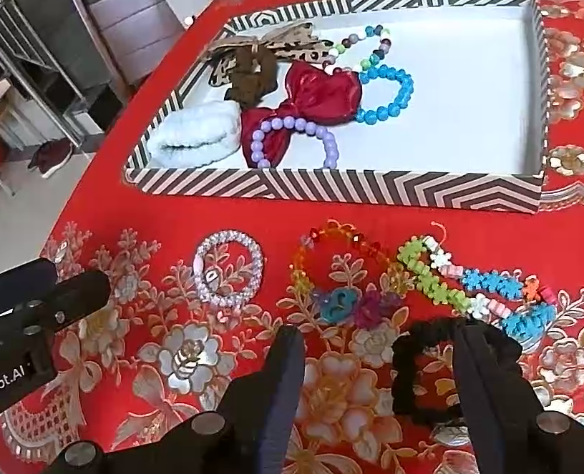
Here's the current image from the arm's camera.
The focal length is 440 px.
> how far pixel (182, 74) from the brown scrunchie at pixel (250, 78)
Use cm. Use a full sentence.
The estimated distance from the brown scrunchie at pixel (250, 78) to pixel (182, 74) is 16.6 cm.
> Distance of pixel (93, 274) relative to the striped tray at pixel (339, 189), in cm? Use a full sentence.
Going straight from the striped tray at pixel (339, 189) to pixel (93, 274) covers 15.8 cm.
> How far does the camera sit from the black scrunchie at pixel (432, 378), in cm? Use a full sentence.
The camera's distance to the black scrunchie at pixel (432, 378) comes out to 21.1 cm.
